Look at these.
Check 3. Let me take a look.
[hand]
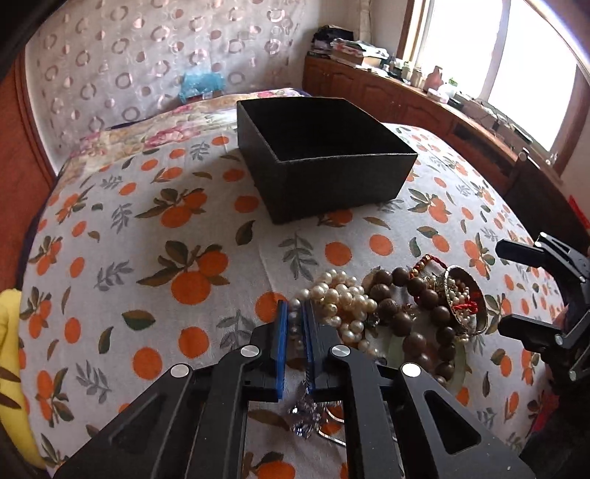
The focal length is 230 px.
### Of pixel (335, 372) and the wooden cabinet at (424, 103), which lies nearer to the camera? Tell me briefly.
Pixel (335, 372) is closer.

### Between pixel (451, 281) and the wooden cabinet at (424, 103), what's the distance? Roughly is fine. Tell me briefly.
About 54 in.

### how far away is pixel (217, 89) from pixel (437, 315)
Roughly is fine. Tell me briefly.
Close to 78 in.

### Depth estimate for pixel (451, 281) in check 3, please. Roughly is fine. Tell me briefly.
I'd say 5 in.

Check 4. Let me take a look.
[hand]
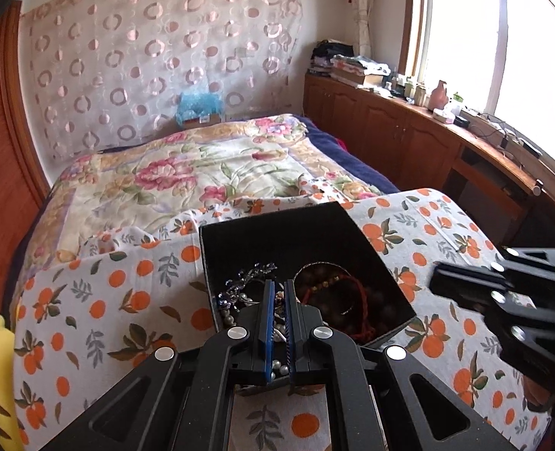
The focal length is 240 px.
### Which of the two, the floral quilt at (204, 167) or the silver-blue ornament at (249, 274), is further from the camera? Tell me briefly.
It would be the floral quilt.

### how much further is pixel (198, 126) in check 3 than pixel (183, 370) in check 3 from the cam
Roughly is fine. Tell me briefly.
The gap is 31 in.

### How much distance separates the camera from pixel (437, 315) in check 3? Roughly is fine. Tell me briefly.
It's about 5 in away.

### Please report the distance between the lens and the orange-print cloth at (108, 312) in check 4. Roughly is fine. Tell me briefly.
The orange-print cloth at (108, 312) in check 4 sits about 7 in away.

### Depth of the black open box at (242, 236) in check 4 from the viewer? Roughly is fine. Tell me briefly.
It's 8 in away.

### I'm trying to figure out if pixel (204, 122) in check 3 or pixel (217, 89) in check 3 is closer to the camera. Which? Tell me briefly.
Should be pixel (204, 122) in check 3.

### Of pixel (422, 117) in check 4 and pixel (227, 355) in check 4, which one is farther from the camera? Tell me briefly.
Pixel (422, 117) in check 4, by depth.

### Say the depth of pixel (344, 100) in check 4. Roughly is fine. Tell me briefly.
Roughly 61 in.

